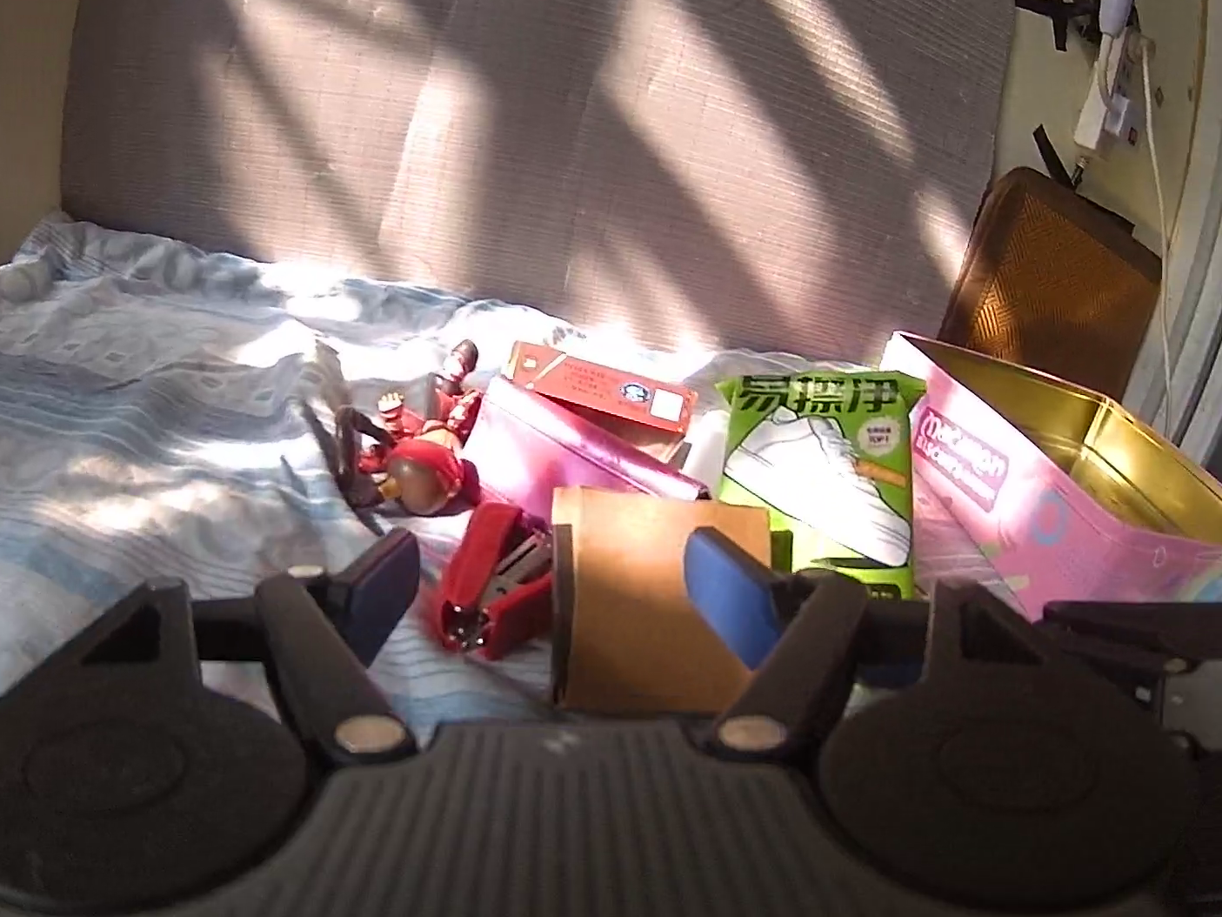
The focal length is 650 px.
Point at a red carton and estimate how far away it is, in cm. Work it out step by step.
Position in the image: (603, 389)
Endpoints: (509, 360), (692, 414)
Span in the image = sqrt((692 - 509)**2 + (414 - 360)**2) = 191 px
Actual span ~ 8.6 cm
Distance = focal length * actual span / span in the image = 650 * 8.6 / 191 = 29.3 cm
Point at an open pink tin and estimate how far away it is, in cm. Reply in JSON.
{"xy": [1068, 489], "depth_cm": 25.1}
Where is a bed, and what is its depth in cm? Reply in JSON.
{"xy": [68, 454], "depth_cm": 20.4}
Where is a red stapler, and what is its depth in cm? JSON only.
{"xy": [498, 598], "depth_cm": 19.2}
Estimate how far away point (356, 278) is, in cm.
44.9
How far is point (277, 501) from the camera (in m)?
0.221
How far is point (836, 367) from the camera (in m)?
0.516
